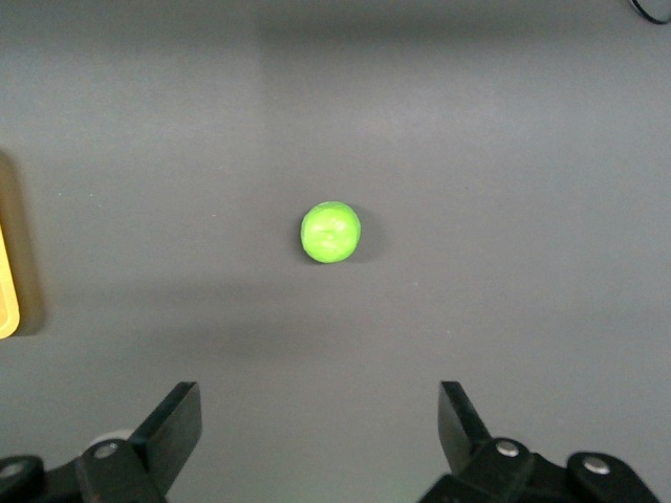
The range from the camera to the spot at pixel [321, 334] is 58.5 centimetres.
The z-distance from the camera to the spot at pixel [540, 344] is 58.9 centimetres.
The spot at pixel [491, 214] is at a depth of 55.0 centimetres.
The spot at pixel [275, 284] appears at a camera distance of 56.8 centimetres.
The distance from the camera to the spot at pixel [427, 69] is 51.1 centimetres.
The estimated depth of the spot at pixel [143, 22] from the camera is 49.8 centimetres.
